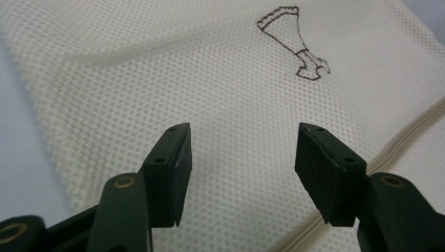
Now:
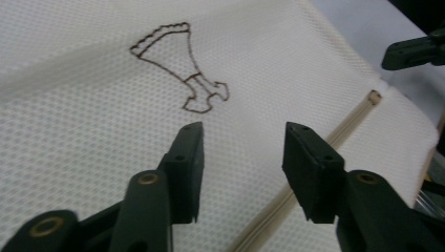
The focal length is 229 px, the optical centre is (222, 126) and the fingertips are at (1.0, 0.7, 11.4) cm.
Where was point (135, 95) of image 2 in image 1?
[259, 60]
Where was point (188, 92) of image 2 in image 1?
[300, 63]
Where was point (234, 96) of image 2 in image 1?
[334, 71]
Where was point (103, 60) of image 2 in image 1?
[238, 29]
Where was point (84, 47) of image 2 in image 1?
[227, 17]
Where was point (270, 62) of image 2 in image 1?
[362, 48]
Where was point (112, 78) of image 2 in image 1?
[243, 44]
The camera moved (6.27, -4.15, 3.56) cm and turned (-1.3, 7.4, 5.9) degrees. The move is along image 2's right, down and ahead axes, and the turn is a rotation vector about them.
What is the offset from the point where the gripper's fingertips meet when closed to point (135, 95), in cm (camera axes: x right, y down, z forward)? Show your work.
Same point in image 1: (259, 60)
Lens distortion: small
Without the rotation = (259, 60) rotated by (1.3, -7.4, -5.9) degrees = (222, 53)
Parallax in x = 222 - 135 = 87 px
Pixels from centre = 222 - 222 = 0 px
Depth = (focal length × move right - pixels from centre × move ahead) / parallax = (229 × 6.27 - 0 × 3.56) / 87 = (1435.83 - 0) / 87 = 1435.83 / 87 = 16.5 cm
Right of the camera = (x - centre x) × depth / focal length = (135 - 222) × 16.5 / 229 = -6.3 cm
Down from the camera = (y - centre y) × depth / focal length = (95 - 126) × 16.5 / 229 = -2.2 cm
From the fingertips = (right, down, depth) - fingertips = (-6.3, -2.2, 16.5) - (1.0, 0.7, 11.4) = (-7.3, -2.9, 5.1) cm
Between the fingers? no
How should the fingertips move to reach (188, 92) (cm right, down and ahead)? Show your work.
Same point in image 1: (300, 63)
Lens distortion: small
Without the rotation = (300, 63) rotated by (1.3, -7.4, -5.9) degrees = (262, 54)
Parallax in x = 262 - 188 = 74 px
Pixels from centre = 262 - 222 = 40 px
Depth = (focal length × move right - pixels from centre × move ahead) / parallax = (229 × 6.27 - 40 × 3.56) / 74 = (1435.83 - 142.4) / 74 = 1293.43 / 74 = 17.5 cm
Right of the camera = (x - centre x) × depth / focal length = (188 - 222) × 17.5 / 229 = -2.6 cm
Down from the camera = (y - centre y) × depth / focal length = (92 - 126) × 17.5 / 229 = -2.6 cm
From the fingertips = (right, down, depth) - fingertips = (-2.6, -2.6, 17.5) - (1.0, 0.7, 11.4) = (-3.6, -3.3, 6.1) cm
Between the fingers? no
